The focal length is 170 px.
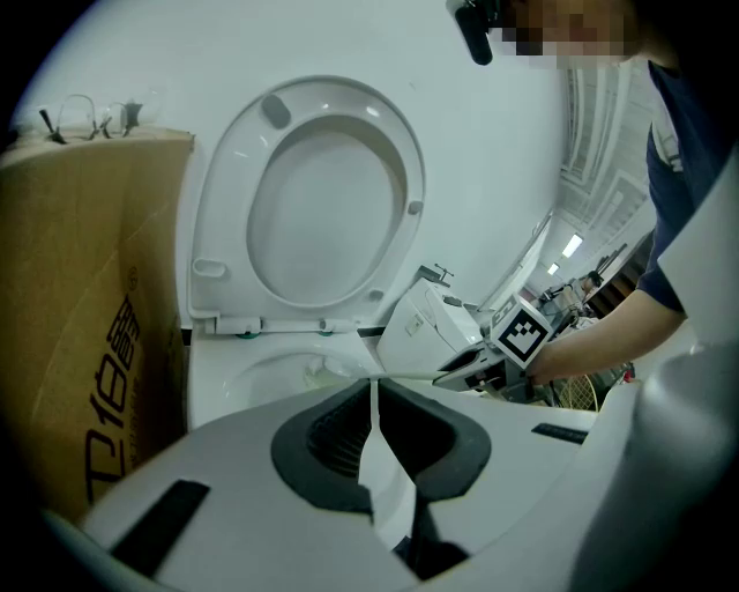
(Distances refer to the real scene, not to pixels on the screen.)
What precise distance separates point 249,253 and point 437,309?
72.3 centimetres

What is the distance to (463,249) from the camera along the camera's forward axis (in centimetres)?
103.6

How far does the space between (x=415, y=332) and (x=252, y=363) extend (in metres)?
0.70

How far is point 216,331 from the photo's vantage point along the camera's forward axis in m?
0.21

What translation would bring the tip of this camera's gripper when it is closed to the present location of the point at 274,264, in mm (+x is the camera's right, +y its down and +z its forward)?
(-151, -99, 128)

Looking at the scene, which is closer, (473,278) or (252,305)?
(252,305)

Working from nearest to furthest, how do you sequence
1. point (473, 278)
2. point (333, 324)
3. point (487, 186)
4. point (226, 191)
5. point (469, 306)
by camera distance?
point (226, 191)
point (333, 324)
point (487, 186)
point (473, 278)
point (469, 306)

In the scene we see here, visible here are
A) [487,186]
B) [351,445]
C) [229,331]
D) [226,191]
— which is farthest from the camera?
[487,186]

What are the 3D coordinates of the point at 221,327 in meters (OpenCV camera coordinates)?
(-0.228, 0.050, 0.215)

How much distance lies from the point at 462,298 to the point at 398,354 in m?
1.18

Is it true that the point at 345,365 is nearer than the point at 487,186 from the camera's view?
Yes

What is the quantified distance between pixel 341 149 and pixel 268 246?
0.17m

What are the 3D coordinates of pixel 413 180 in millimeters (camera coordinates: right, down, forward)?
(76, -202, 273)

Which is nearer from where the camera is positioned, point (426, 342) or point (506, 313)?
point (506, 313)

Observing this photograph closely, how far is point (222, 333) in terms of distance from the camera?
0.22m

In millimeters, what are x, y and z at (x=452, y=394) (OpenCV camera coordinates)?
(42, 52, 79)

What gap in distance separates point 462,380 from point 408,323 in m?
0.63

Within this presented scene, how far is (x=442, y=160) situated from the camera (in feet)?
1.72

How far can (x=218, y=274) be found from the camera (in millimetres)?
181

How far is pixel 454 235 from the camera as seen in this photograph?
0.88 m

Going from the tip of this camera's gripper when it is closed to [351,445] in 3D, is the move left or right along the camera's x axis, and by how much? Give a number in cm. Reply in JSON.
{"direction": "left", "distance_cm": 1.9}

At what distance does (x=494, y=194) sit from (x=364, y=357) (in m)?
1.16

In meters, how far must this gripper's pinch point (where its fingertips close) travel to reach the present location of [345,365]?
0.30

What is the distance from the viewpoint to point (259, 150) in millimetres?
137

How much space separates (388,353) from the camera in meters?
0.95

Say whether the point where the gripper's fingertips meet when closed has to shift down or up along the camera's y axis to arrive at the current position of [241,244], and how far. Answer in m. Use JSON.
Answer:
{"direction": "up", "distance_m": 0.115}

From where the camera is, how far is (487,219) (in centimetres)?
97.2
